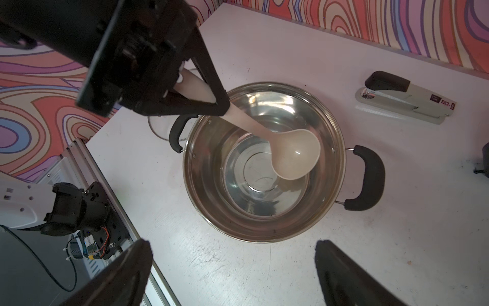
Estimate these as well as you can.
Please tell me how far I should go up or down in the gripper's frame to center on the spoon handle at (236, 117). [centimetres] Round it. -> 4 centimetres up
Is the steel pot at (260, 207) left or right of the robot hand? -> Right
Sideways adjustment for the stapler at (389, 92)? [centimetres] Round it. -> 30 centimetres to the right
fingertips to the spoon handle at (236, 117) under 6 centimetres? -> No
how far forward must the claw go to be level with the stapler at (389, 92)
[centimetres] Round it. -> 29 centimetres
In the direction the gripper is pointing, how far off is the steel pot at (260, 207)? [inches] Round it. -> 8 inches
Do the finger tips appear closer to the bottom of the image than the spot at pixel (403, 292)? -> No
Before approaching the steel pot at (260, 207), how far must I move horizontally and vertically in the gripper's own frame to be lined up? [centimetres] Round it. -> 5 centimetres to the right, 17 centimetres down
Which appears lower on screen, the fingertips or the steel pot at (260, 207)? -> The fingertips
